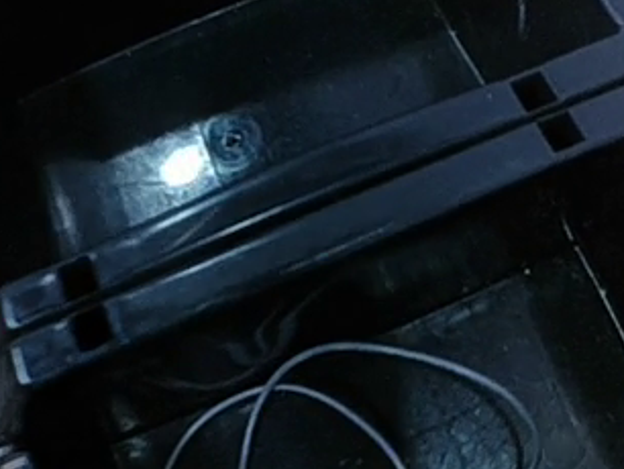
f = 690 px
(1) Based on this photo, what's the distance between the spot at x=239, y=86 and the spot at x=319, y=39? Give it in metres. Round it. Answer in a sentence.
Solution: Between the spot at x=239, y=86 and the spot at x=319, y=39, the distance is 0.03 metres.
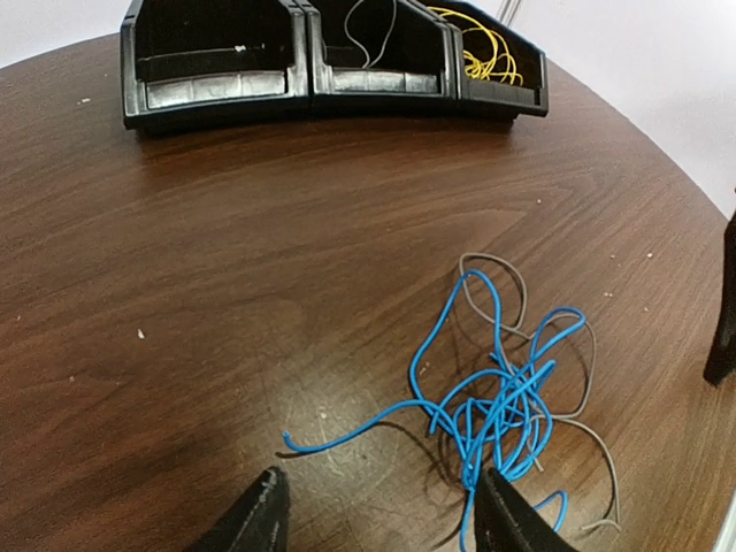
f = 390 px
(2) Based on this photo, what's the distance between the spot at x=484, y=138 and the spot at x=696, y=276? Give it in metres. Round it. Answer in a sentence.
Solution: Between the spot at x=484, y=138 and the spot at x=696, y=276, the distance is 0.26 metres.
